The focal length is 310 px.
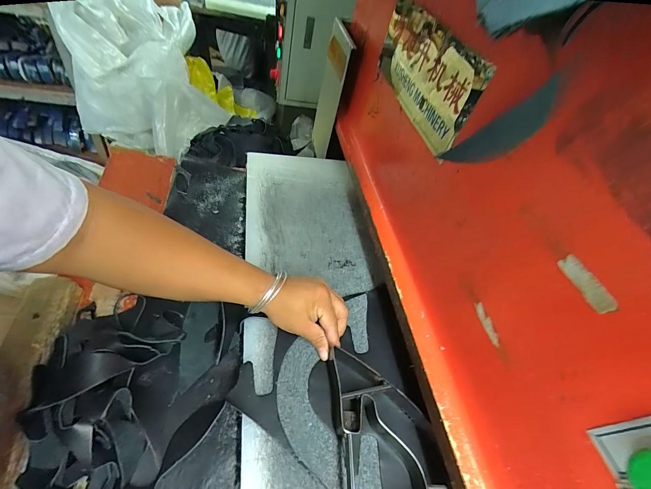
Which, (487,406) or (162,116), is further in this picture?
(162,116)

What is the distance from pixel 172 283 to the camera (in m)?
0.34

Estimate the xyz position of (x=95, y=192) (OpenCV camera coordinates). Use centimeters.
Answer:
(-22.4, -5.1, 29.9)

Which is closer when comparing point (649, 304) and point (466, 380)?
point (649, 304)

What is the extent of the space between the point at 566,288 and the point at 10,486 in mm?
489

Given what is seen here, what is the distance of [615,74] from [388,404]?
0.37 metres

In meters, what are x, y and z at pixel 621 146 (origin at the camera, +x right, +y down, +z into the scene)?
(0.176, -0.058, 0.183)

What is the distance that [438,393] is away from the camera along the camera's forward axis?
0.33m

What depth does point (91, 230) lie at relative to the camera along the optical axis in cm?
29.8

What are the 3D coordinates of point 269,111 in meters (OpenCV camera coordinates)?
(-0.276, -0.654, 1.515)

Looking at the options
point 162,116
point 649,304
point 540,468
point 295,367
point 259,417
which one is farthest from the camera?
point 162,116

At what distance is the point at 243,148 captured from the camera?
788 mm

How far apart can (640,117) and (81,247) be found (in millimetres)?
439

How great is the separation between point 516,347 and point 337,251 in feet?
0.99

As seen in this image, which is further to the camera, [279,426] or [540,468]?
[279,426]

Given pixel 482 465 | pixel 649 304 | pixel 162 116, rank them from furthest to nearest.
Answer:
1. pixel 162 116
2. pixel 482 465
3. pixel 649 304

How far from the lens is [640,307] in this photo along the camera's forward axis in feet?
0.58

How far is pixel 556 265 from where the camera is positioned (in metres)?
0.23

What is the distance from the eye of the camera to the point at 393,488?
1.052ft

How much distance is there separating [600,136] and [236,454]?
1.419 feet

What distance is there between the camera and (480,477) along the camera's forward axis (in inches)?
11.12

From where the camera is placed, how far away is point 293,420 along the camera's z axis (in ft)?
1.12

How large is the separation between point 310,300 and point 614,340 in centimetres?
27.3
